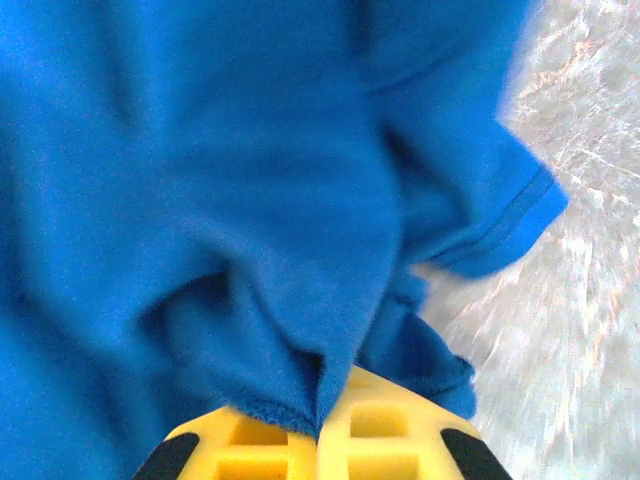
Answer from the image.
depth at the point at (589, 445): 14.3 cm.
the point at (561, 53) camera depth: 19.2 cm.
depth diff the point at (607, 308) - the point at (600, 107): -2.6 cm.
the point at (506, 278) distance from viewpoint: 16.5 cm.
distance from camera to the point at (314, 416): 6.9 cm.
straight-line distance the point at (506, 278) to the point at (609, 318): 4.0 cm.
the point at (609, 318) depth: 15.4 cm.
